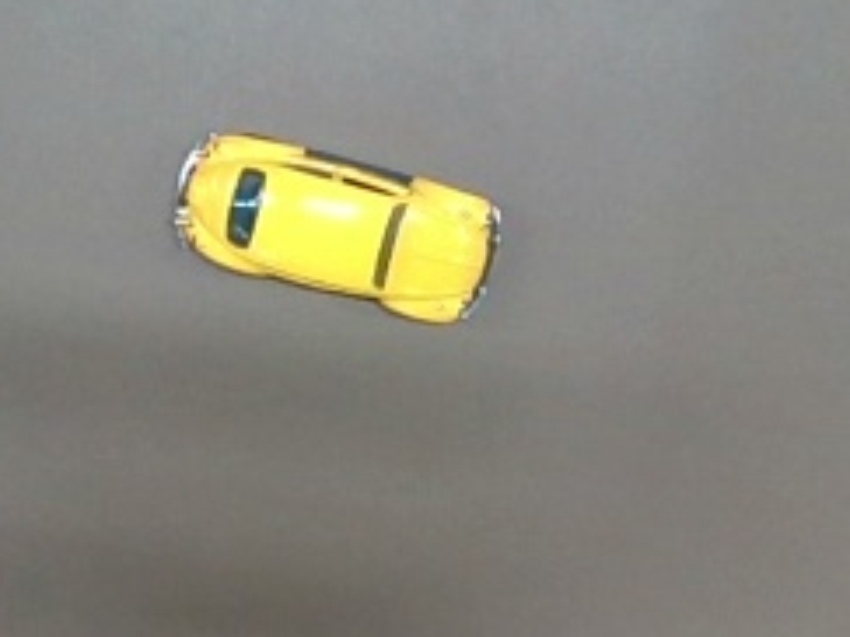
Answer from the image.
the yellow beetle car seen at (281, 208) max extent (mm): 110
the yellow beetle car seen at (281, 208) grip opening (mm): 44
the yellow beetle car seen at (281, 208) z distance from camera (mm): 452
